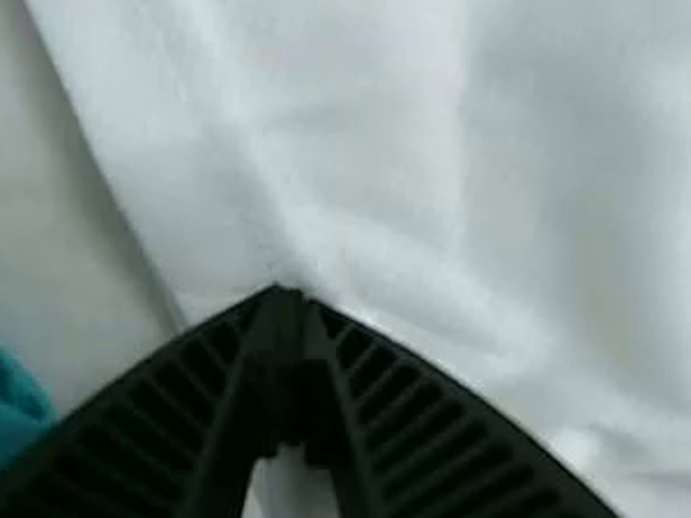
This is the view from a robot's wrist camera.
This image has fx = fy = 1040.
[request] What distance is the point at (226, 201) from the camera at, in m? Tell me briefly.
[reply] 0.124 m from the camera.
[request] Depth of the point at (512, 364) from the viewer, in m? Tell me briefly.
[reply] Roughly 0.127 m.
[request] In this picture, how far from the camera is the point at (586, 443), in m? Tell me briefly.
[reply] The depth is 0.128 m.
[request] Find the depth of the point at (233, 424). Use m. Tell me briefly.
[reply] The camera is 0.107 m from the point at (233, 424).
[request] camera to the point at (512, 189) distance pls
Use m. Tell me briefly.
[reply] Roughly 0.122 m.
[request] Estimate how far from the lens the point at (655, 208) is. Use m. Tell me briefly.
[reply] 0.120 m or so.
[request] camera to the point at (556, 51) distance pls
Use m. Tell me briefly.
[reply] The camera is 0.117 m from the point at (556, 51).
[request] If you stretched a string from the point at (586, 443) straight to the point at (226, 201), how long would it be, in m? Tell me briefly.
[reply] Best guess: 0.052 m.
